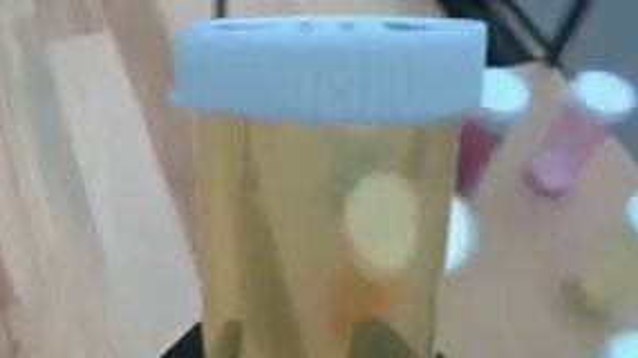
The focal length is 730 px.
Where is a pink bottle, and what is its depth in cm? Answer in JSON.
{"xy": [601, 101], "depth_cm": 31.3}
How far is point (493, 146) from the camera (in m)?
0.331
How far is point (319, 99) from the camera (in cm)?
6.4
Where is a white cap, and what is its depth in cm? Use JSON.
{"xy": [278, 68], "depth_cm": 6.4}
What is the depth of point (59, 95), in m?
0.448
